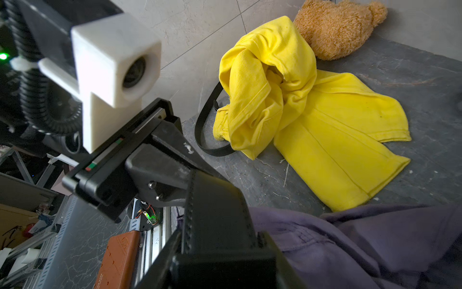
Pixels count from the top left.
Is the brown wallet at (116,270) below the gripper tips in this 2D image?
yes
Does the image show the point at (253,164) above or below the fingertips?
above
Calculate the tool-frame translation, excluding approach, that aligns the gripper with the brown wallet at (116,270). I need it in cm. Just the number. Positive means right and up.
(-24.6, -31.8)
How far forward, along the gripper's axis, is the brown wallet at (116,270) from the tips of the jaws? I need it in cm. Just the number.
14.7
